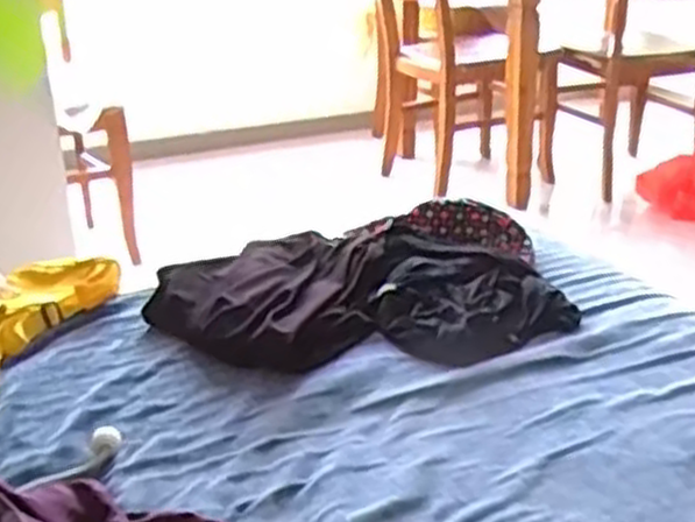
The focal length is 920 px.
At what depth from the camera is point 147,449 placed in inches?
34.91

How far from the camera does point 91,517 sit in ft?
2.200

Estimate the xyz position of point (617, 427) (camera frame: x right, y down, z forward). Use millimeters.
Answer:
(258, 159, 878)

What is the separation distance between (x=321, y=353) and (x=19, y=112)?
0.921 metres

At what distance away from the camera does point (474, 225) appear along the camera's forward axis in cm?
126.8

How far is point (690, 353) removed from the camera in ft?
3.277

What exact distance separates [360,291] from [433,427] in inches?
10.43

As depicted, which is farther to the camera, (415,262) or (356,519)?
(415,262)

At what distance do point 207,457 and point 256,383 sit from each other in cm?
12.7

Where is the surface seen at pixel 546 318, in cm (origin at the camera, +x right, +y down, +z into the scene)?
(23.1, 6.7, 106.9)

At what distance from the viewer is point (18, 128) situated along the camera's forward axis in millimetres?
1672

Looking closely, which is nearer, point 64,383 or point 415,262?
point 64,383

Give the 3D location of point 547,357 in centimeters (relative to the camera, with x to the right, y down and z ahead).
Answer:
(22.0, 10.6, 101.3)

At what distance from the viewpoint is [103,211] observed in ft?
8.816

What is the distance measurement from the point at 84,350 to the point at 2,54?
73.0 cm

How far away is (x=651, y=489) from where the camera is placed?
0.789m

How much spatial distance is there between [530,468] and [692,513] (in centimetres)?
13.9

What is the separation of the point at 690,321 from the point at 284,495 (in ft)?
1.742

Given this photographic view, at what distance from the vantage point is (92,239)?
2.695m

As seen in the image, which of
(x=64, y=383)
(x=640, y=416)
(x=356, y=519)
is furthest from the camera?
(x=64, y=383)

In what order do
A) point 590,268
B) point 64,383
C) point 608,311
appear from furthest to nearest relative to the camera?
1. point 590,268
2. point 608,311
3. point 64,383

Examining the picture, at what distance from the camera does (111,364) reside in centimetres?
102.0
